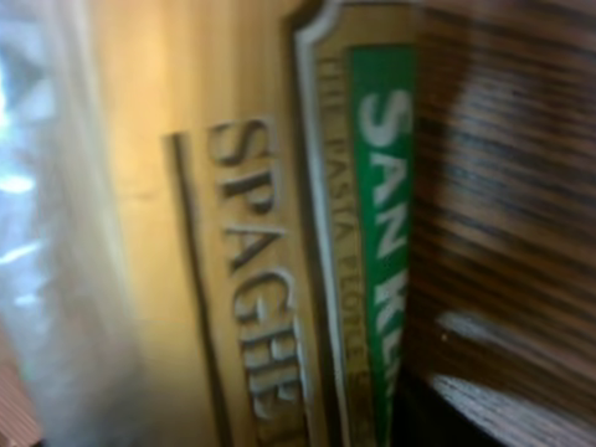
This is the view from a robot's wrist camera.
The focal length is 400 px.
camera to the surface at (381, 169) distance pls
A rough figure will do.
~7 cm
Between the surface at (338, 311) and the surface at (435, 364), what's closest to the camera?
The surface at (338, 311)
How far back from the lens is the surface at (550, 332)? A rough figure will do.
~9 cm
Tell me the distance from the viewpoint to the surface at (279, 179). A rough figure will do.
~6 cm
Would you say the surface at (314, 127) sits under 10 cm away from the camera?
Yes
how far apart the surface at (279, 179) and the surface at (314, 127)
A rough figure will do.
~1 cm
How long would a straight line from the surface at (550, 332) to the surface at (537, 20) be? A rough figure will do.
~6 cm
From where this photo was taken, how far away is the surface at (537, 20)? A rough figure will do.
~7 cm
